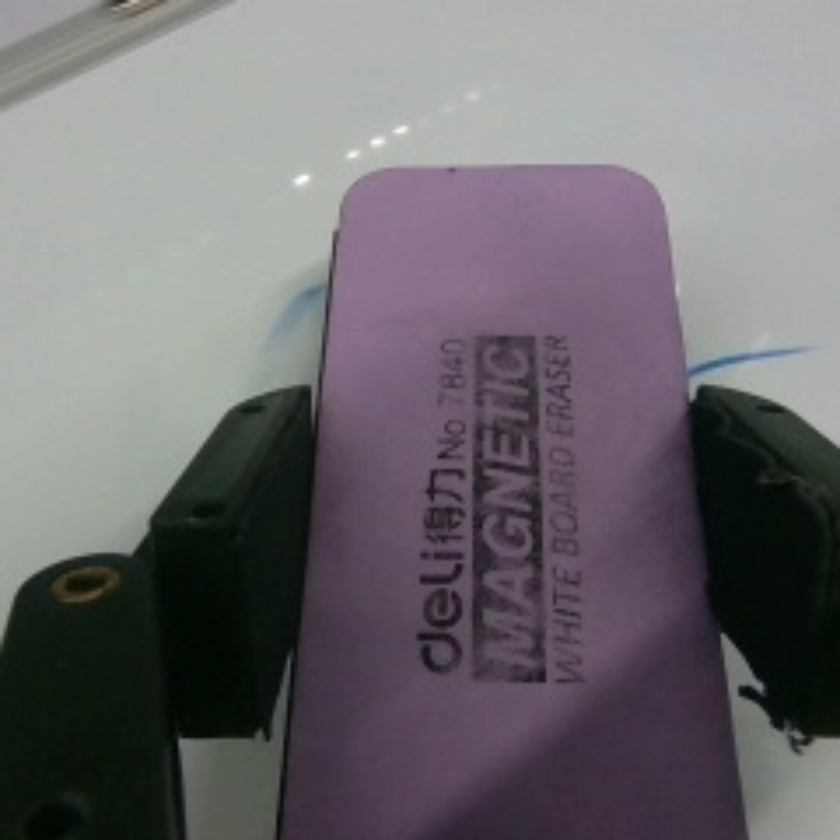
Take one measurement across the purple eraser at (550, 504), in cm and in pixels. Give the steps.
Real span ≈ 4.3 cm
Opposite edges: (316, 504), (694, 504)
Span in pixels = 694 - 316 = 378 px
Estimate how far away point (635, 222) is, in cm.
10.0
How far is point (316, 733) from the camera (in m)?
0.078
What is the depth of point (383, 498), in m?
0.087
